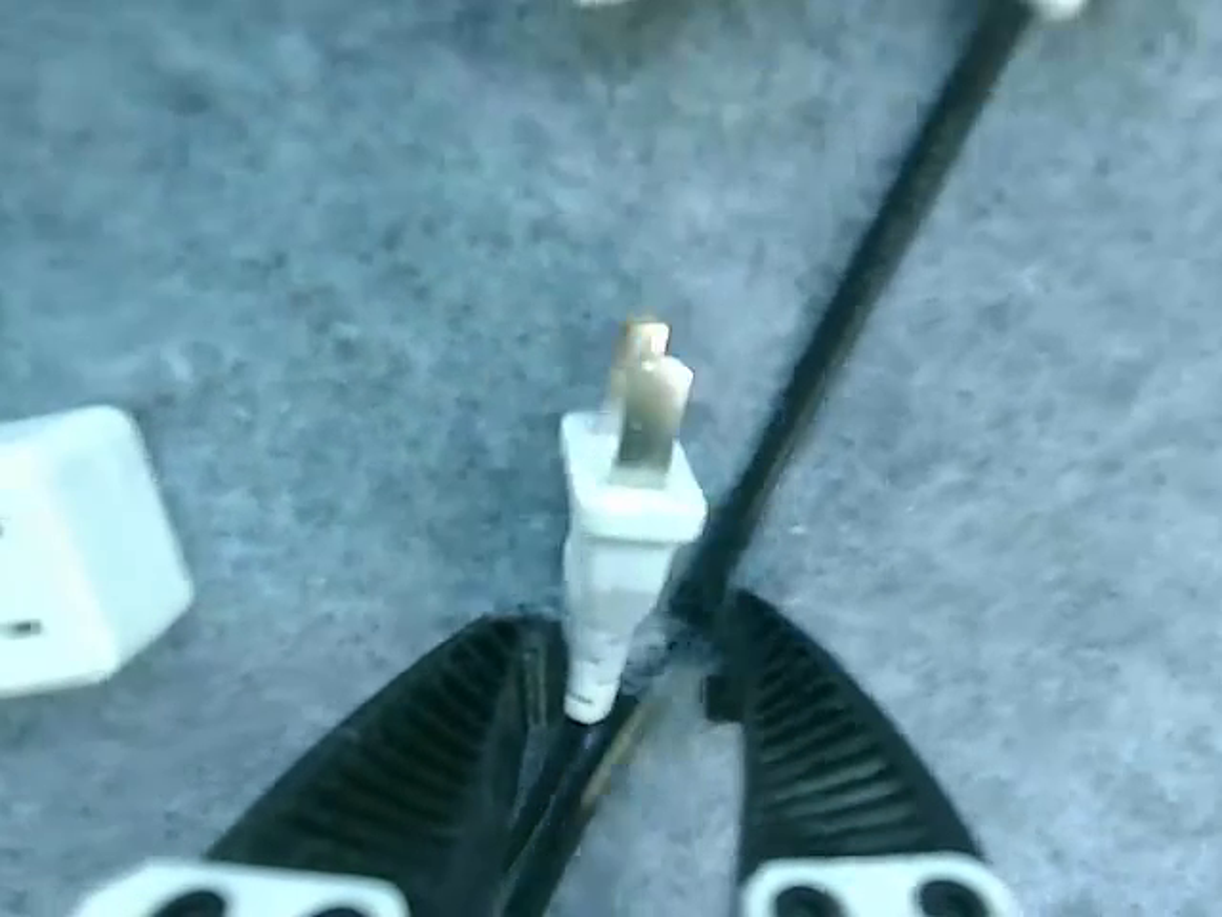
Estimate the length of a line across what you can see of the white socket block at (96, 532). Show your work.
Physical size ≈ 3.5 cm
Edges: (96, 407), (96, 681)
Size in pixels = 681 - 407 = 274 px
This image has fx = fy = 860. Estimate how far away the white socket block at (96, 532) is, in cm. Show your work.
Depth = focal length × physical size / size in pixels = 860 × 3.5 / 274 = 11.0 cm
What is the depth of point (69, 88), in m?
0.101
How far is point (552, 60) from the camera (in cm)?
10.0
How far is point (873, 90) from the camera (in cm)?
10.0
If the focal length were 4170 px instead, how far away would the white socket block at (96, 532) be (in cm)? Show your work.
Depth = focal length × physical size / size in pixels = 4170 × 3.5 / 274 = 53.3 cm
